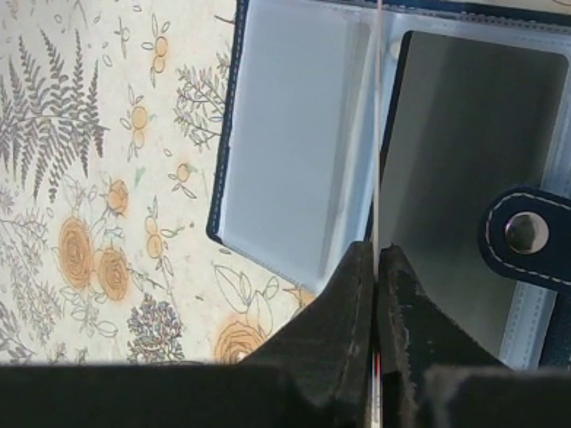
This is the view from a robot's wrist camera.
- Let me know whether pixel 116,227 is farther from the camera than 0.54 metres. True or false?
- false
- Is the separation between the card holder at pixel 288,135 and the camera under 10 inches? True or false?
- true
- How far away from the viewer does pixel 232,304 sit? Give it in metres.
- 0.267 metres
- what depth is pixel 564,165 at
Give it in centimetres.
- 14.7 centimetres
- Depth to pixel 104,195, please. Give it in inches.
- 13.3 inches
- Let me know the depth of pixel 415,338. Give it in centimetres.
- 8.7 centimetres
